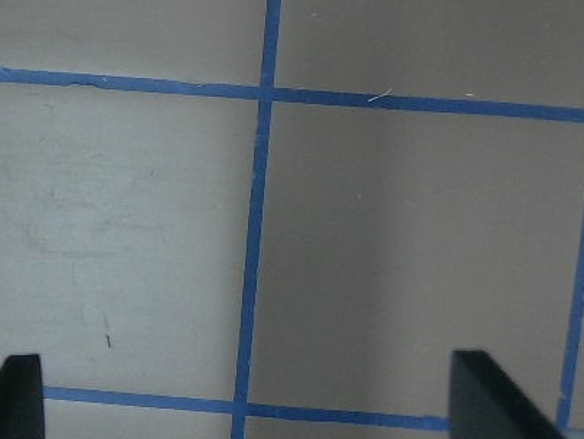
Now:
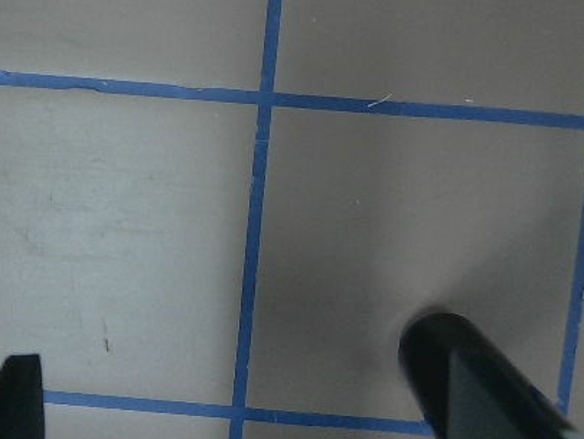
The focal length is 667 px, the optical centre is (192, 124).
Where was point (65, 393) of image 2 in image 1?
[67, 389]
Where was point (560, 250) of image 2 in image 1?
[562, 244]
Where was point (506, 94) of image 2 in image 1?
[508, 88]
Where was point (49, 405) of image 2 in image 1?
[51, 401]
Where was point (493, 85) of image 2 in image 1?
[495, 79]
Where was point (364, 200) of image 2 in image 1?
[365, 194]
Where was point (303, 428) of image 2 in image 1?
[305, 423]
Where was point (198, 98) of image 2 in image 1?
[198, 94]
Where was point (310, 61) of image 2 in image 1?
[310, 56]
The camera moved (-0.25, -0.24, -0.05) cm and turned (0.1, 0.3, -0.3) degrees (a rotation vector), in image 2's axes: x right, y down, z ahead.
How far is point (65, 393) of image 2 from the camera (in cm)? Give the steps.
Match in image 1: (67, 389)
Lens distortion: small
Without the rotation = (67, 389) rotated by (-0.1, -0.3, 0.3) degrees = (62, 390)
Shift in x = 62 − 65 = -3 px, too small to triangulate
Depth by eye ≈ 50.9 cm
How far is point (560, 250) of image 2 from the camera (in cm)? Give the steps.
Match in image 1: (562, 244)
Lens distortion: small
Without the rotation = (562, 244) rotated by (-0.1, -0.3, 0.3) degrees = (557, 247)
Shift in x = 557 − 560 = -3 px, too small to triangulate
Depth by eye ≈ 48.8 cm
